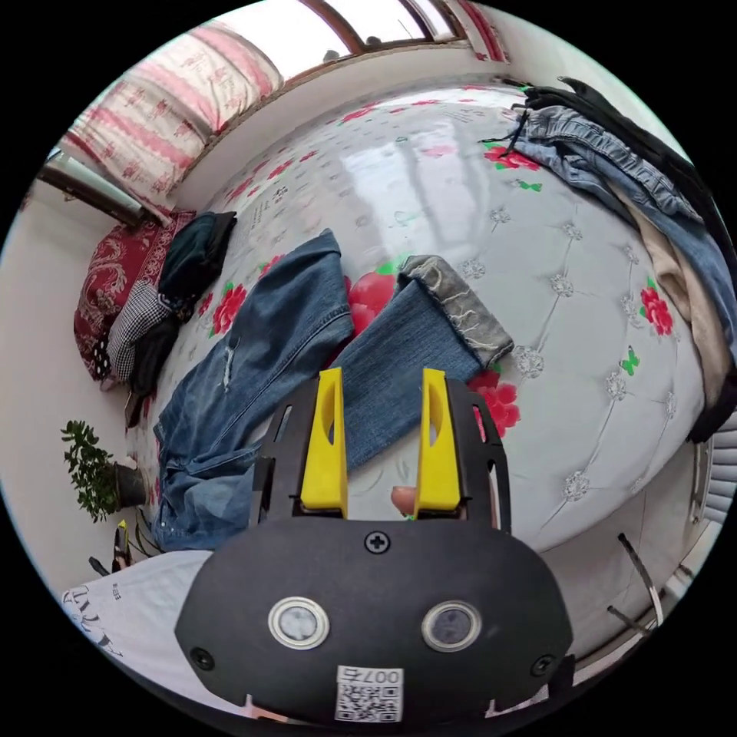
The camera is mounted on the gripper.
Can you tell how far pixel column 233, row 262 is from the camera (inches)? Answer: 28.9 inches
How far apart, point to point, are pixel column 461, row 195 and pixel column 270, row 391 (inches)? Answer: 25.0 inches
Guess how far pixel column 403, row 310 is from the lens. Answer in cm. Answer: 32.5 centimetres
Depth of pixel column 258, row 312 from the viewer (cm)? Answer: 43.3 centimetres
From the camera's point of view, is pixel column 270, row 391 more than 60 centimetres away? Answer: no
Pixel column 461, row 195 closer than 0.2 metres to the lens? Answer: no
